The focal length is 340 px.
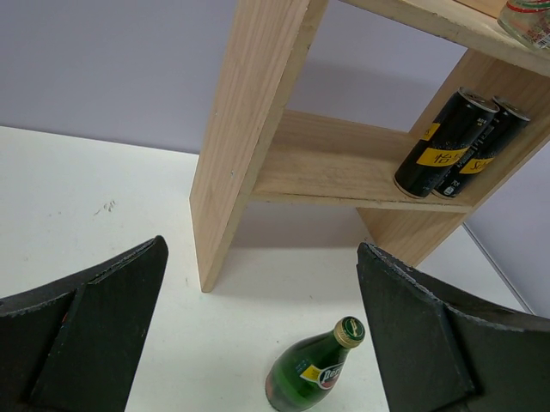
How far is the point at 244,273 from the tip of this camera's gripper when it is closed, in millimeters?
419

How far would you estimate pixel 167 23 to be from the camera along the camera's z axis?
0.531 metres

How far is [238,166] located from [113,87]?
0.366m

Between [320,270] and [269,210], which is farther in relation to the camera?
[269,210]

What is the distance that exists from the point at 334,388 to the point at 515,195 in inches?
28.27

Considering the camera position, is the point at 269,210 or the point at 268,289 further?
the point at 269,210

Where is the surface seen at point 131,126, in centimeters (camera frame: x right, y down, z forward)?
(-27.8, -15.9, 65.1)

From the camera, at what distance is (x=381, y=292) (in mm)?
115

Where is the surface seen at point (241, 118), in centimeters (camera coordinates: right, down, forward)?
(-3.5, -9.7, 36.6)

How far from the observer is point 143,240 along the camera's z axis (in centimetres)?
53.4

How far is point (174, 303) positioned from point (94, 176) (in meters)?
0.282

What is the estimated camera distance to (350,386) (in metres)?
0.483

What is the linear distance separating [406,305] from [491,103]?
1.402ft

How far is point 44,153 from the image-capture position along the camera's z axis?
0.586 metres

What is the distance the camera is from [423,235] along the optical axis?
2.011 feet

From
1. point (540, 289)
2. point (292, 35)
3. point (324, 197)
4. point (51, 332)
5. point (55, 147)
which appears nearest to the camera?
point (51, 332)

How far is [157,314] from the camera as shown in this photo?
18.14 inches

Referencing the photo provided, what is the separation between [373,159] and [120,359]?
1.575 feet

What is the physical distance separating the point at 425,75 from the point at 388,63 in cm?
9.6

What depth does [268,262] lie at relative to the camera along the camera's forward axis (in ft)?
1.931

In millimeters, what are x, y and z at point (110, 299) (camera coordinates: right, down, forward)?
(-50, 28, 102)

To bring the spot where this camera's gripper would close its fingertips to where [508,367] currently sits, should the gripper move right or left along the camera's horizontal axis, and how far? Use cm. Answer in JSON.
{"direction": "right", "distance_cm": 4.4}

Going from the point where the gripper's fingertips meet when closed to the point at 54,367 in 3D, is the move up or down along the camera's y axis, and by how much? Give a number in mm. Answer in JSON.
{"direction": "down", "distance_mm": 19}

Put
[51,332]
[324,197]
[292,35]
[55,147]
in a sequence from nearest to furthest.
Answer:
[51,332] → [292,35] → [324,197] → [55,147]

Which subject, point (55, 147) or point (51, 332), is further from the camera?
point (55, 147)

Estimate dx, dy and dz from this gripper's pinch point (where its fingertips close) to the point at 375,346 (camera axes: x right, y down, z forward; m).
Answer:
(0.043, 0.033, -0.026)

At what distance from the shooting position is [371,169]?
49.8 centimetres
